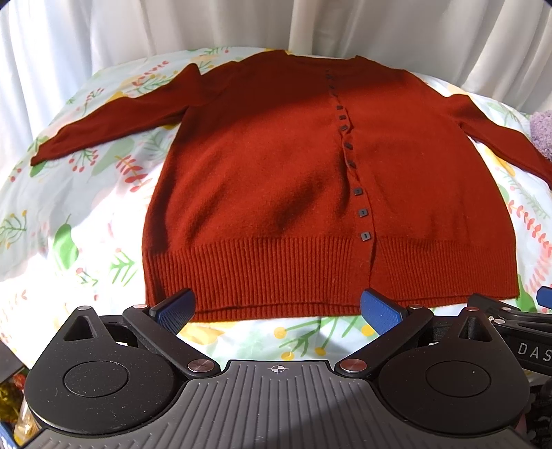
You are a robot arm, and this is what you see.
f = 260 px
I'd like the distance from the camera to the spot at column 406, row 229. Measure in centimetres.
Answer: From where the picture was taken, the spot at column 406, row 229 is about 25.5 centimetres away.
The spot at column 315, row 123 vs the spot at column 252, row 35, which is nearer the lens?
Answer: When the spot at column 315, row 123 and the spot at column 252, row 35 are compared by distance to the camera, the closer is the spot at column 315, row 123.
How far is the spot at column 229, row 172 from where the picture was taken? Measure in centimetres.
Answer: From where the picture was taken, the spot at column 229, row 172 is about 29.4 centimetres away.
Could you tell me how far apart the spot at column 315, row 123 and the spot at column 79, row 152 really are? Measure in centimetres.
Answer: The real-world distance between the spot at column 315, row 123 and the spot at column 79, row 152 is approximately 40.6 centimetres.
